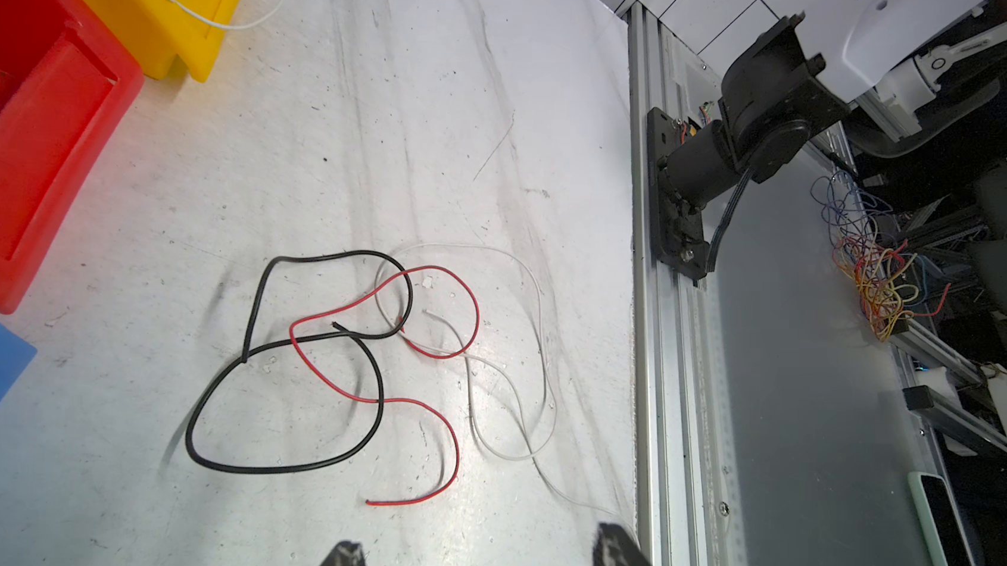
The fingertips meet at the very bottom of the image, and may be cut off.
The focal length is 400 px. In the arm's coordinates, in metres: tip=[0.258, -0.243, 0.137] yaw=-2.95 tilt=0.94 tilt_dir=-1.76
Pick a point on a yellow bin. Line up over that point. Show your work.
Yellow bin: at (156, 30)
Going straight down, the gripper lands at: (346, 525)
Gap right in the picture ≈ -0.113 m
Gap up in the picture ≈ 0.191 m
Picture right, in the arm's axes = (cos(yaw), sin(yaw)) = (cos(-2.95), sin(-2.95)) = (-0.982, -0.190)
Picture up, in the arm's axes = (-sin(yaw), cos(yaw)) = (0.190, -0.982)
Move = gap right * picture right + gap up * picture up = -0.113 * (-0.982, -0.190) + 0.191 * (0.190, -0.982) = (0.147, -0.166) m
Target = tip + move = (0.258, -0.243) + (0.147, -0.166) = (0.405, -0.409) m
Length of the move = sqrt(0.147^2 + (-0.166)^2) = 0.222 m
Already lined up (within 0.02 m)? 0.222 >= 0.02, so no
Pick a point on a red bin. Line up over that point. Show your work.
Red bin: at (2, 80)
Going straight down, the gripper lands at: (346, 525)
Gap right in the picture ≈ -0.170 m
Gap up in the picture ≈ 0.174 m
Picture right, in the arm's axes = (cos(yaw), sin(yaw)) = (cos(-2.95), sin(-2.95)) = (-0.982, -0.190)
Picture up, in the arm's axes = (-sin(yaw), cos(yaw)) = (0.190, -0.982)
Move = gap right * picture right + gap up * picture up = -0.170 * (-0.982, -0.190) + 0.174 * (0.190, -0.982) = (0.200, -0.139) m
Target = tip + move = (0.258, -0.243) + (0.200, -0.139) = (0.458, -0.382) m
Length of the move = sqrt(0.200^2 + (-0.139)^2) = 0.244 m
Already lined up (within 0.02 m)? 0.244 >= 0.02, so no
